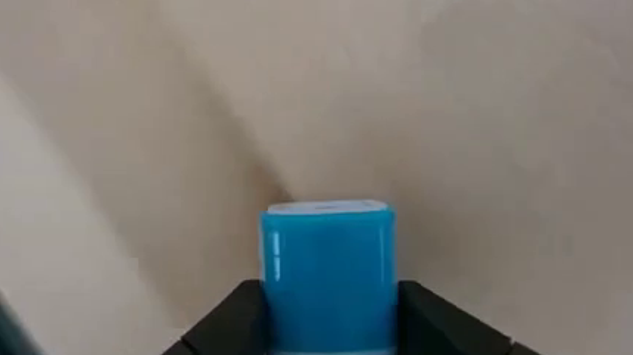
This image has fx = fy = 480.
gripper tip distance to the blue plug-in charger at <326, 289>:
1.6 centimeters
